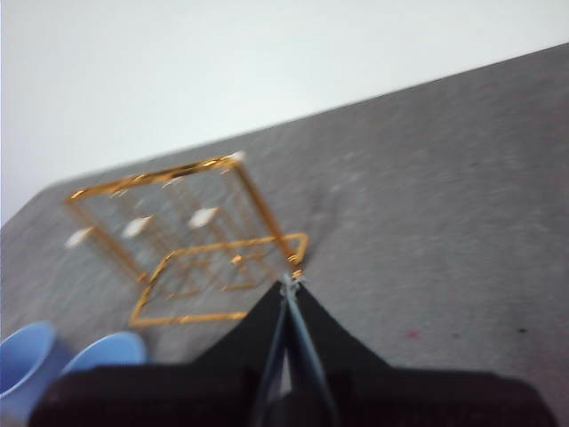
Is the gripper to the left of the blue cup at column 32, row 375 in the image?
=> No
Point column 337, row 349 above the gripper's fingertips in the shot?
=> No
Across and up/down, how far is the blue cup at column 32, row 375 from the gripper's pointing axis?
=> Left: 22.9 cm; down: 19.1 cm
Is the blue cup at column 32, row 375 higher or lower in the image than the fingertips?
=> Lower
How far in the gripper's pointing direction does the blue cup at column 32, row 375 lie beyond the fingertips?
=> About 16.4 cm
